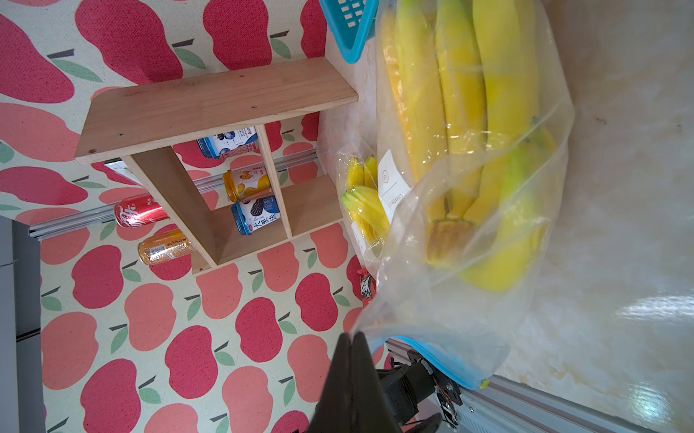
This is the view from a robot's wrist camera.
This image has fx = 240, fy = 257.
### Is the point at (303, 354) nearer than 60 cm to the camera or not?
No.

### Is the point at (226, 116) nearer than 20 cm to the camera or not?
No.

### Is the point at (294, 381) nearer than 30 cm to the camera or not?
No.

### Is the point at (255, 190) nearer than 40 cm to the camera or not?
No.

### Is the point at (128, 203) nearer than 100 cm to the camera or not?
Yes.

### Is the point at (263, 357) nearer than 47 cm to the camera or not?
No.

